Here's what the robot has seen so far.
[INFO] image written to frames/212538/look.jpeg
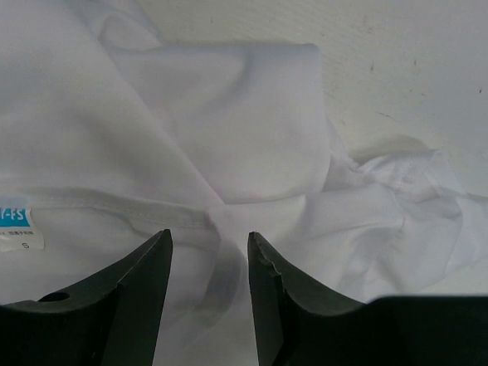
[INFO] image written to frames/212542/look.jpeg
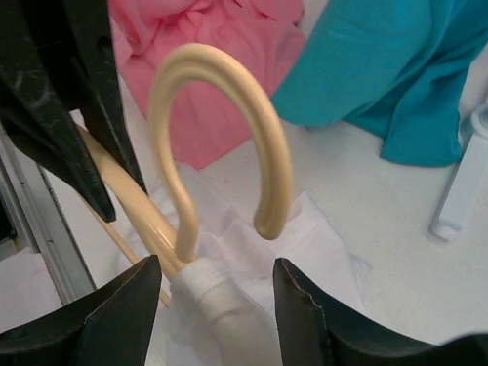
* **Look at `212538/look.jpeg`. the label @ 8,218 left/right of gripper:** left
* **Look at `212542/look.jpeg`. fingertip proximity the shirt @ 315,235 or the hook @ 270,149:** the hook
